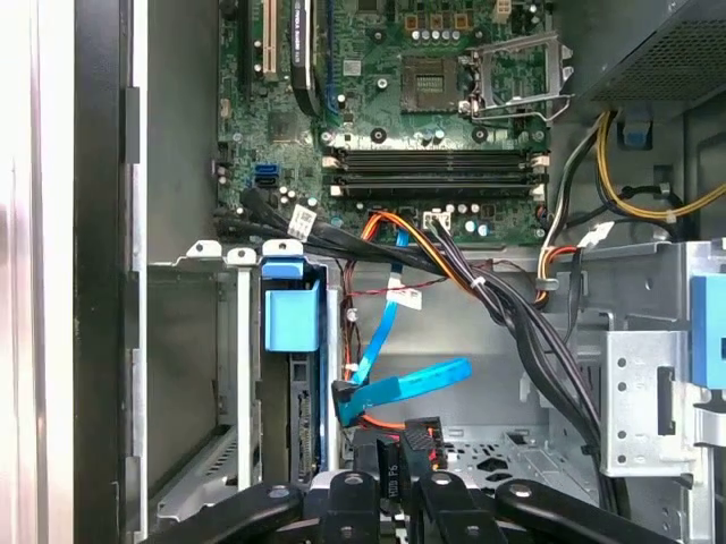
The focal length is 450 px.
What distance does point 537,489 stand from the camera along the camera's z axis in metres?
0.110

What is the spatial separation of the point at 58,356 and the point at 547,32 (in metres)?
0.346

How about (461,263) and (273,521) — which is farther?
(461,263)

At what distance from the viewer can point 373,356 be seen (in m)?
0.269

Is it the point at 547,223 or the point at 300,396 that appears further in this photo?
the point at 547,223

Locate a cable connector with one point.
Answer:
(390, 465)

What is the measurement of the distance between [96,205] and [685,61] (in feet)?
0.995

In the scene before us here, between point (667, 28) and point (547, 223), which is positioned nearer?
point (667, 28)

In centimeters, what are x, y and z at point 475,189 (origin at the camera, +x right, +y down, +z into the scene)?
(7.9, -5.9, 30.6)

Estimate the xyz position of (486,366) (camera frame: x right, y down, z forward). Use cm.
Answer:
(9.4, 6.7, 33.6)

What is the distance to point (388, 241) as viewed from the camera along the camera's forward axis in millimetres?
304

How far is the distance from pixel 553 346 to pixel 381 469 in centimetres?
13.3

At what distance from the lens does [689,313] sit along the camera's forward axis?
7.17 inches

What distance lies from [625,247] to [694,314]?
0.050 meters

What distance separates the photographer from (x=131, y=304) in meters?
0.175

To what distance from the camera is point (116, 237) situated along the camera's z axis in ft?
0.548

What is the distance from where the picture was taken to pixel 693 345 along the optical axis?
17.8cm

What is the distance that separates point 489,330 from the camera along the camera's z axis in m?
0.336
